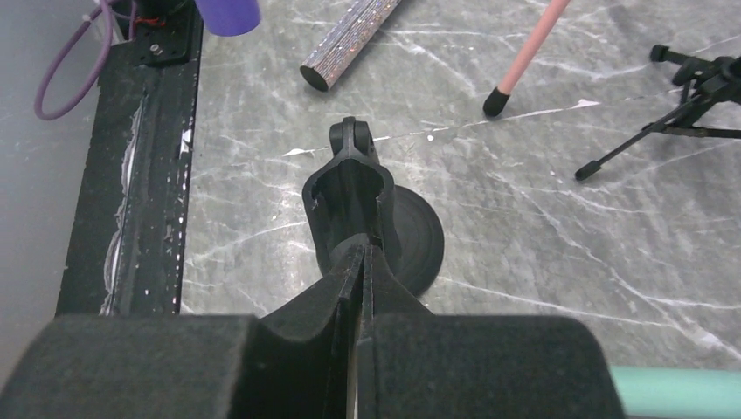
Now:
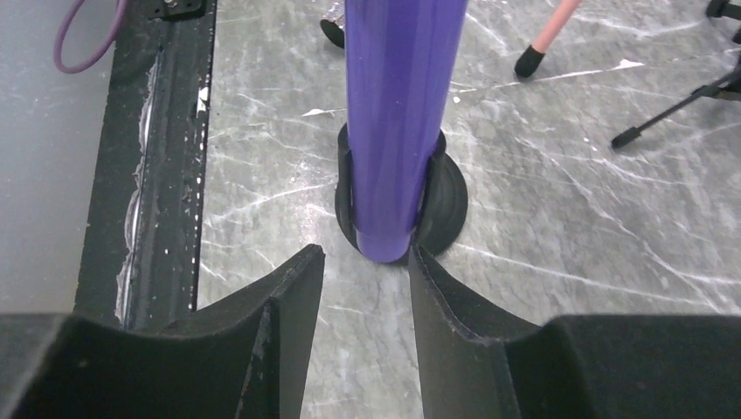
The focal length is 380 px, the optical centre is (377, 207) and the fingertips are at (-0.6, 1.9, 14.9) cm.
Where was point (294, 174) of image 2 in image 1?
[275, 212]
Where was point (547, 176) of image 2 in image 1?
[518, 208]
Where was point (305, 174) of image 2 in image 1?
[286, 211]
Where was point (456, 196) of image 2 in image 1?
[431, 230]
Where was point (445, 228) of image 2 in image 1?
[426, 263]
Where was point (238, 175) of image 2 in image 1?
[221, 214]
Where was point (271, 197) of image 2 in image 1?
[253, 235]
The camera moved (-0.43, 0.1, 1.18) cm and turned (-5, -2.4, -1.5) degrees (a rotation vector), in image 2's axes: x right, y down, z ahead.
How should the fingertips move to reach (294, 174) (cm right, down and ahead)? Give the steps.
In image 1: (275, 212)
Lens distortion: small
Without the rotation = (275, 212) rotated by (5, 2.4, 1.5) degrees = (292, 176)
Disparity in x = 292 − 294 = -2 px, too small to triangulate
Estimated depth ≈ 36.3 cm
Right of the camera = (x − centre x) × depth / focal length = (294 − 377) × 36.3 / 380 = -7.9 cm
Down from the camera = (y − centre y) × depth / focal length = (174 − 207) × 36.3 / 380 = -3.2 cm
Offset = (right, down, depth) − fingertips = (-7.9, -3.2, 36.3) − (-0.6, 1.9, 14.9) = (-7.3, -5.1, 21.4) cm
Between the fingers? no
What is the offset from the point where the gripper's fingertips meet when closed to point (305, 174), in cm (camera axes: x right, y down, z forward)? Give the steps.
In image 1: (286, 211)
Lens distortion: small
Without the rotation = (286, 211) rotated by (5, 2.4, 1.5) degrees = (303, 176)
Disparity in x = 303 − 305 = -2 px, too small to triangulate
Estimated depth ≈ 36.1 cm
Right of the camera = (x − centre x) × depth / focal length = (305 − 377) × 36.1 / 380 = -6.8 cm
Down from the camera = (y − centre y) × depth / focal length = (174 − 207) × 36.1 / 380 = -3.1 cm
Offset = (right, down, depth) − fingertips = (-6.8, -3.1, 36.1) − (-0.6, 1.9, 14.9) = (-6.2, -5.0, 21.2) cm
Between the fingers? no
